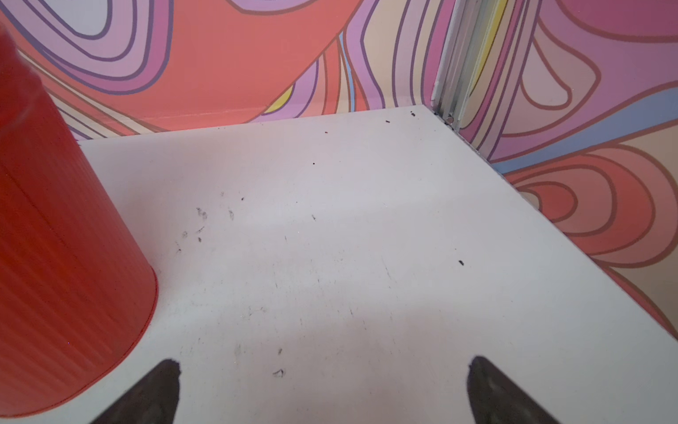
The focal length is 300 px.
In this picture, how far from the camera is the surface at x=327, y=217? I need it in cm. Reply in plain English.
The distance from the camera to the surface at x=327, y=217 is 27.2 cm.
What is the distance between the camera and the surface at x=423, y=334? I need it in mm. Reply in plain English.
The surface at x=423, y=334 is at a depth of 201 mm.
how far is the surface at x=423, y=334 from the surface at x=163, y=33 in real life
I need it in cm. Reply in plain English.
Going straight from the surface at x=163, y=33 to the surface at x=423, y=334 covers 40.0 cm.
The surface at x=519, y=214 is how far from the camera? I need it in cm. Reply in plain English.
The surface at x=519, y=214 sits 30.1 cm from the camera.
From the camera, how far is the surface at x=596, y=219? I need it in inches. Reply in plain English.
The surface at x=596, y=219 appears at a camera distance of 10.9 in.
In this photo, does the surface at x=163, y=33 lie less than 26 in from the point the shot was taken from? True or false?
true
